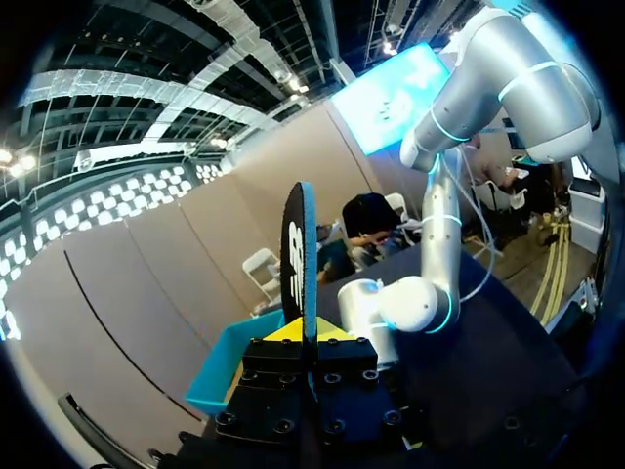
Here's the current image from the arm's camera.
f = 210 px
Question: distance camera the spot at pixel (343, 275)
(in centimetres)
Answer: The depth is 196.1 centimetres.

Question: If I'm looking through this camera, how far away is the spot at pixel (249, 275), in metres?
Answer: I'd estimate 2.434 metres.

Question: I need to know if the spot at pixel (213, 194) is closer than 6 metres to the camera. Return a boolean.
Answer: True

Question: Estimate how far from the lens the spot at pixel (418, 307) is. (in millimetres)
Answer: That's 289 millimetres.

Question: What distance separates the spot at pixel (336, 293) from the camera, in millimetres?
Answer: Looks like 851 millimetres.

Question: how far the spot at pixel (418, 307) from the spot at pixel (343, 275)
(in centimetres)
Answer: Estimated: 169.5 centimetres.

